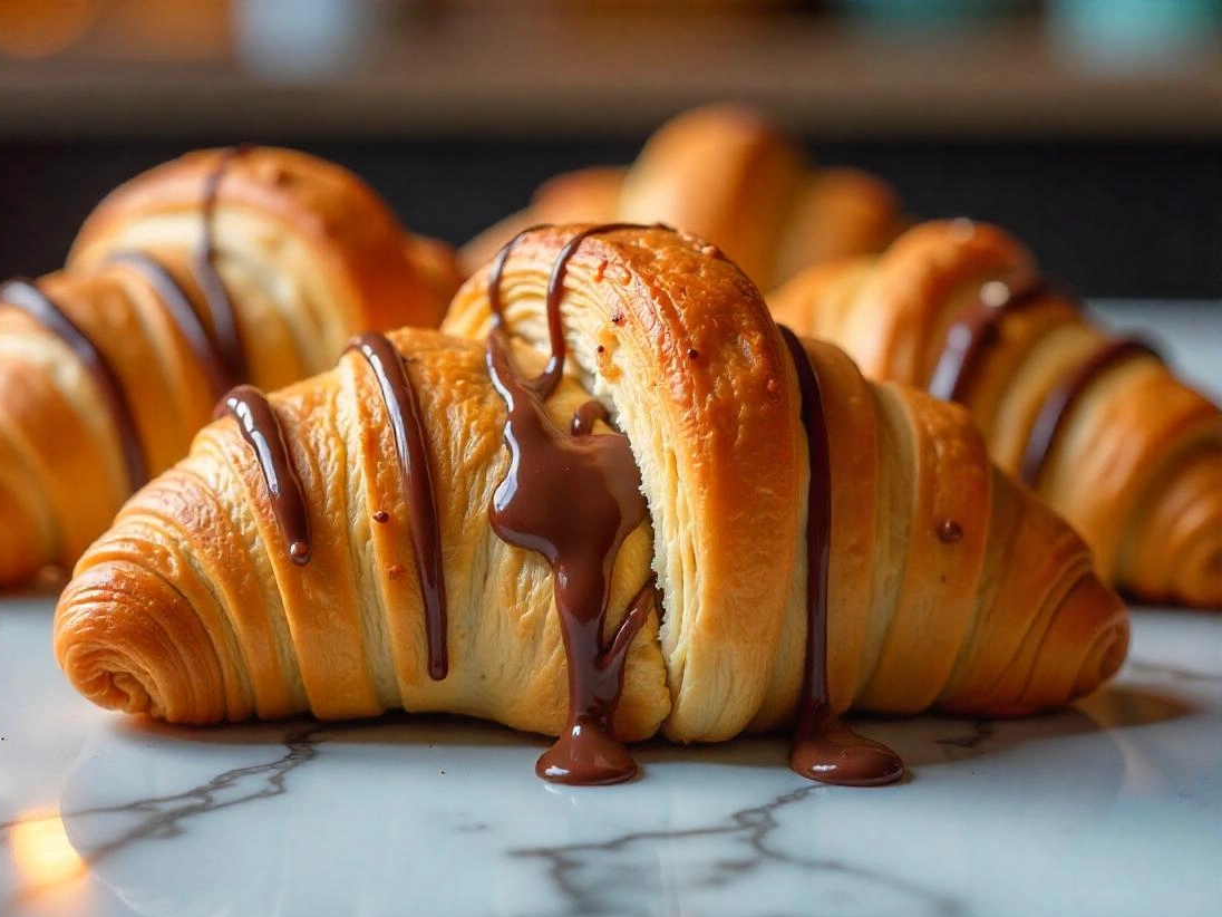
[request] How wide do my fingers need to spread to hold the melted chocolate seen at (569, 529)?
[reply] 2.0 centimeters
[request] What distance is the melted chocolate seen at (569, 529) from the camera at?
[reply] 36.7 centimeters
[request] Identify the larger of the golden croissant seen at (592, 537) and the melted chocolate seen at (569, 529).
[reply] the golden croissant
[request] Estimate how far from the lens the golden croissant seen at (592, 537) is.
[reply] 36.6 centimeters
